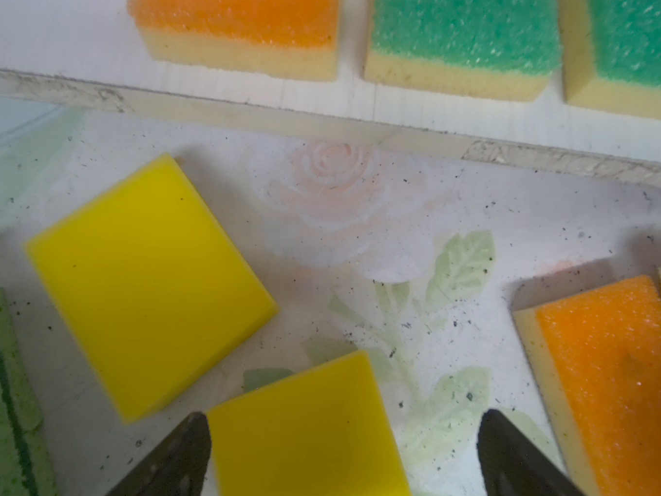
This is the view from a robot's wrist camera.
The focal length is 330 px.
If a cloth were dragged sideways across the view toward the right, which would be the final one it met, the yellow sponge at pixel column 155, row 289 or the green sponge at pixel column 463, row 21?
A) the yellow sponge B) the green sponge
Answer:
B
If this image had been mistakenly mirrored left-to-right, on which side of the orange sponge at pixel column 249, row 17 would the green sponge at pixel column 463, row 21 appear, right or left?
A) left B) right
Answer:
A
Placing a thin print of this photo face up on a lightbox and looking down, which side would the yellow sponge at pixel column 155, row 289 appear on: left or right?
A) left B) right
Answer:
A
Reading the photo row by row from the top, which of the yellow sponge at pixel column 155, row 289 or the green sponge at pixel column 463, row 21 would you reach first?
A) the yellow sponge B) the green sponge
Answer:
B
